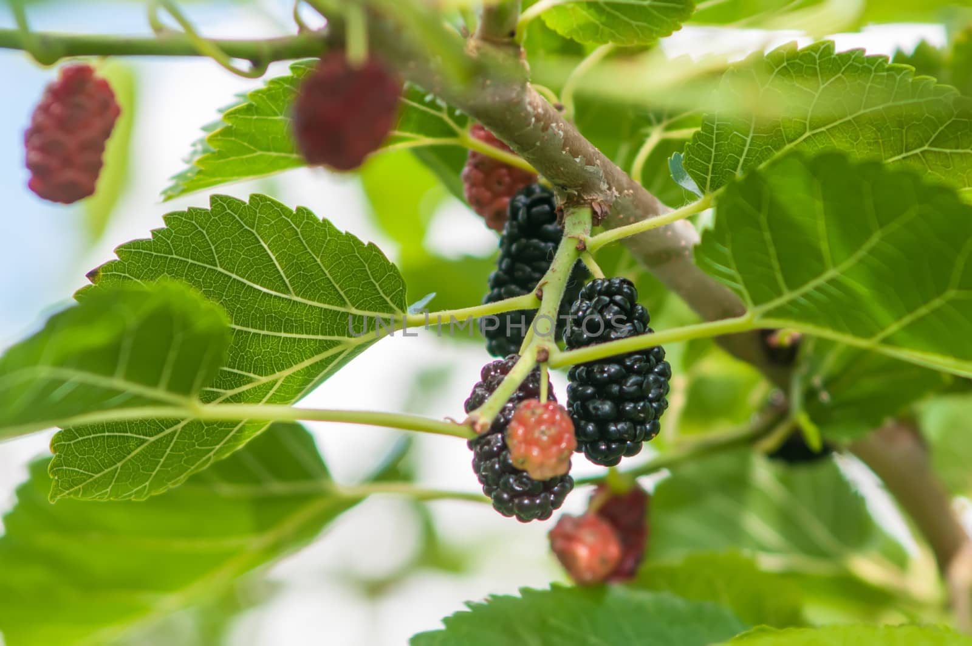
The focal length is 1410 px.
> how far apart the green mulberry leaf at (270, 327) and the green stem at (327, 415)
20mm.
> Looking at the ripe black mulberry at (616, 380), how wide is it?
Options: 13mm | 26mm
13mm
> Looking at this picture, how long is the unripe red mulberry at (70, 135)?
17mm.
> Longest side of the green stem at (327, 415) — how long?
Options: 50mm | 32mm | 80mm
32mm
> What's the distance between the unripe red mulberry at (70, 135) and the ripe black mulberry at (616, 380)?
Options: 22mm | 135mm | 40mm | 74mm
74mm
